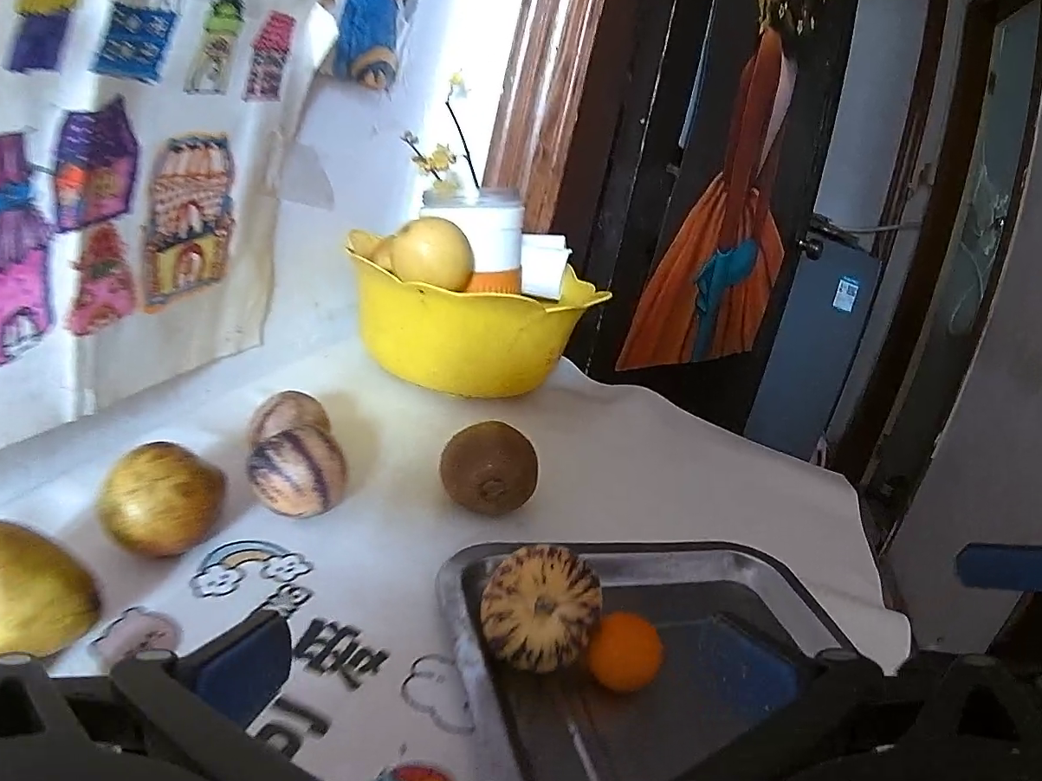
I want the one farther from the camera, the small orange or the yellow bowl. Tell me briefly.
Looks like the yellow bowl.
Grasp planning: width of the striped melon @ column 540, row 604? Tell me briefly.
About 4 centimeters across.
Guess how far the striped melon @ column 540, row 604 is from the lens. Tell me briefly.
24 centimeters from the camera.
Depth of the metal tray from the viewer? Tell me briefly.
Close to 24 centimeters.
